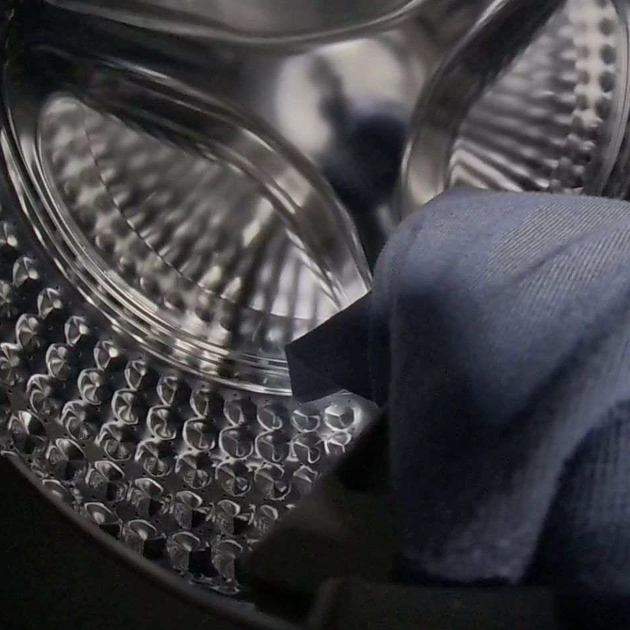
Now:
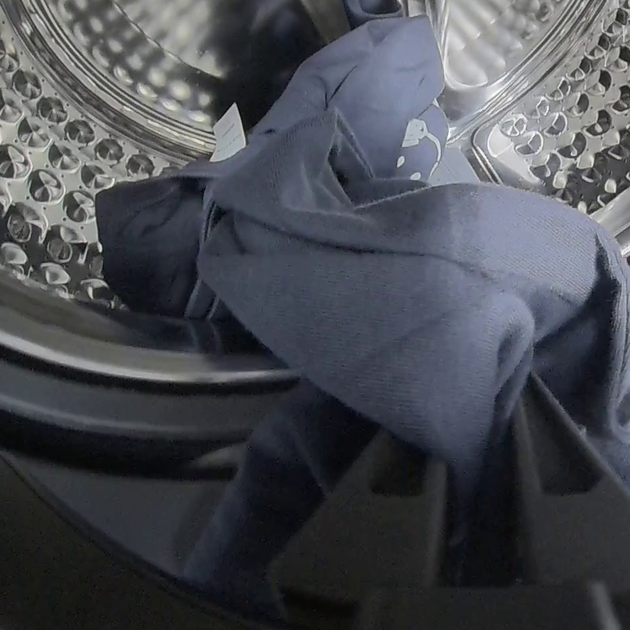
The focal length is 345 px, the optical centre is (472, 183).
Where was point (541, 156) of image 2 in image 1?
hidden
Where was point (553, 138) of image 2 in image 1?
hidden
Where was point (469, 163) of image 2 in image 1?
hidden
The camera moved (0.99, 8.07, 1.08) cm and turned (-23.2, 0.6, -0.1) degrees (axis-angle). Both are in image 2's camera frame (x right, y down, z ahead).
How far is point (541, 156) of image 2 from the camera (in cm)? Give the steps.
Same point in image 1: hidden, so can't triangulate
Depth by eye: about 30.3 cm
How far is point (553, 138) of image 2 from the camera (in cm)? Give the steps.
Same point in image 1: hidden, so can't triangulate
Depth by eye: about 29.7 cm
